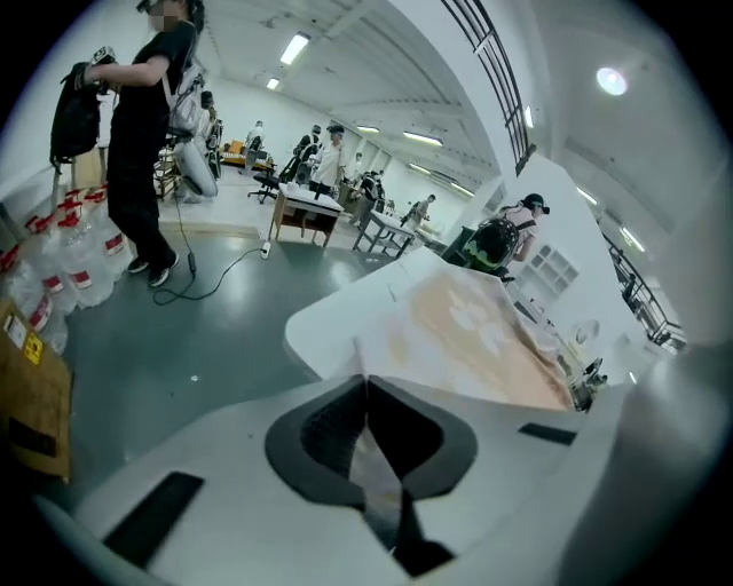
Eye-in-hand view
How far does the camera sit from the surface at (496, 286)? About 51 cm from the camera.
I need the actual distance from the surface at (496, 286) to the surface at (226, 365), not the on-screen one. Approximately 114 cm.
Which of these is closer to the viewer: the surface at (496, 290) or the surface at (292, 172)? Pretty sure it's the surface at (496, 290).
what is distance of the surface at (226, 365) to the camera I'd say 62 cm.
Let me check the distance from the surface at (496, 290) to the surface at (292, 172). About 365 cm apart.
